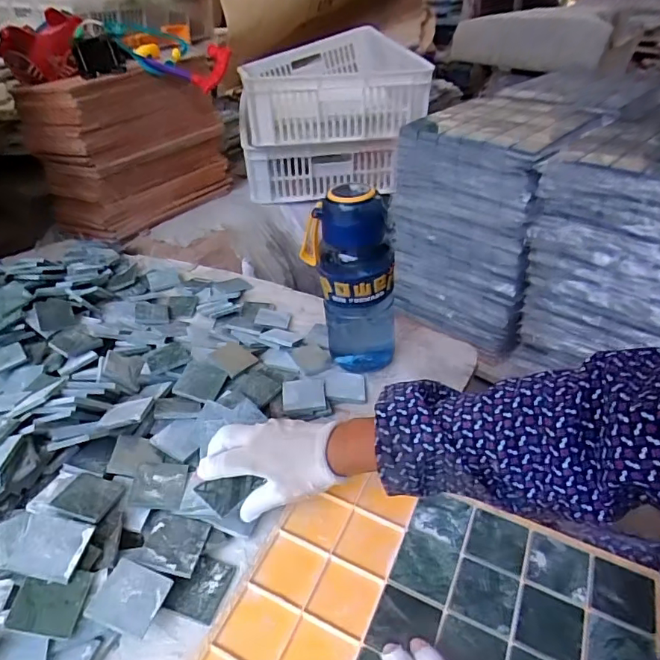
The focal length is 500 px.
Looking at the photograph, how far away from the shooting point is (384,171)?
1334 mm

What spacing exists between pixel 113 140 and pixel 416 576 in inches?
39.85

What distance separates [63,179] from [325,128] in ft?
2.06

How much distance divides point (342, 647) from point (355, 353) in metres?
0.34

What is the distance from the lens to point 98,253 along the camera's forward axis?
3.034 feet

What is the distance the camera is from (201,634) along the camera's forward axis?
1.320 ft

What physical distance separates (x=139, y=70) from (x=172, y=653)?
112.3 centimetres

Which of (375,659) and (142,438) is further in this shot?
(142,438)

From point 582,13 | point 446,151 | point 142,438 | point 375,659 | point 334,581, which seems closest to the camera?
point 375,659

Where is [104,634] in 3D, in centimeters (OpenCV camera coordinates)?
(-17.8, 24.1, 39.7)

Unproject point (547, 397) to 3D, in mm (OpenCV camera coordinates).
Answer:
(168, 52, 387)

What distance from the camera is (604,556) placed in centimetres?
44.4

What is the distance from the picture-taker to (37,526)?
1.379ft

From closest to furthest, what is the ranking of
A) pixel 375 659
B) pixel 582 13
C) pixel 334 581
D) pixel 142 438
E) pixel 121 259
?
pixel 375 659 < pixel 334 581 < pixel 142 438 < pixel 121 259 < pixel 582 13

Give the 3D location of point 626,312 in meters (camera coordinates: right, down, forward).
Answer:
(0.538, -0.032, 0.913)

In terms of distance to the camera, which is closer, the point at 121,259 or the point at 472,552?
the point at 472,552

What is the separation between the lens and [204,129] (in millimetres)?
1313

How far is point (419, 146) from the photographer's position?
114.2cm

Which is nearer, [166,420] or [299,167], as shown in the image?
[166,420]

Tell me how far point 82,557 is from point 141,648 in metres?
0.09

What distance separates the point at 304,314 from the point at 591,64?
1.31 meters

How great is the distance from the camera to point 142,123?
1130 millimetres

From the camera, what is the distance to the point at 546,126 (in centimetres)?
102.5
